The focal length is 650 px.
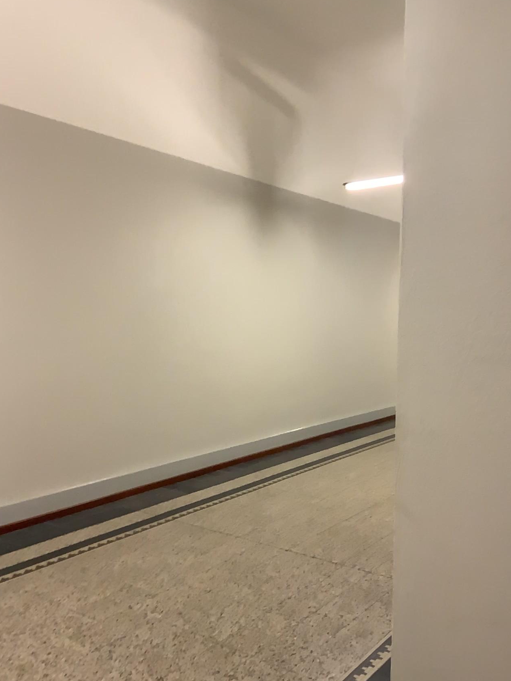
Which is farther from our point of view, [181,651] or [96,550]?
[96,550]

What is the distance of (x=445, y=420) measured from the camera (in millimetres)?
1482

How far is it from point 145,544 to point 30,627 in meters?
1.17

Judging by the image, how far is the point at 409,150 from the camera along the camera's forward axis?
1.54 m

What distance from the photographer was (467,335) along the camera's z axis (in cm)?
145

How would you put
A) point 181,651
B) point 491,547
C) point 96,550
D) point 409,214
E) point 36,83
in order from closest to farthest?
point 491,547 → point 409,214 → point 181,651 → point 96,550 → point 36,83

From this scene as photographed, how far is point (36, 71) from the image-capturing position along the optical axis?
4.73 m

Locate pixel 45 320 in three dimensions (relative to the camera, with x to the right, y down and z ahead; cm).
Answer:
(-157, -15, 485)

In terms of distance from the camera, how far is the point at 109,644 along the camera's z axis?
2.97 metres

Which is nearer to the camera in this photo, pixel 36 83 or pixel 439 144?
pixel 439 144

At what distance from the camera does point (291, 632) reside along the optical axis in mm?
3104

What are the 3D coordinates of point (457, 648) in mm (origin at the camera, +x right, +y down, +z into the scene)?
(463, 703, 1473)

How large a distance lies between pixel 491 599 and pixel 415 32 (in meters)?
1.30

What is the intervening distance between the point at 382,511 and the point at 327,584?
55.8 inches

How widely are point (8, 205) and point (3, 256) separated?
370 mm

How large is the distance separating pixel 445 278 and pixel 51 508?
13.6 feet

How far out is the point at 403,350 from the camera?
1547 mm

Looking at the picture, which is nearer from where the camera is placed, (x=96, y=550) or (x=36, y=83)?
(x=96, y=550)

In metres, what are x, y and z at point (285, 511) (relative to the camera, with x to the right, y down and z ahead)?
(0.23, 1.32, 4.98)

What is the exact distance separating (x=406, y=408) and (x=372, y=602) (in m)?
2.32

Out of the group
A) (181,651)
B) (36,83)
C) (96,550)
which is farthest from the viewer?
(36,83)

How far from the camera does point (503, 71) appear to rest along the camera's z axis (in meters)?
1.38

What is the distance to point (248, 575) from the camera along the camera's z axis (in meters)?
3.78
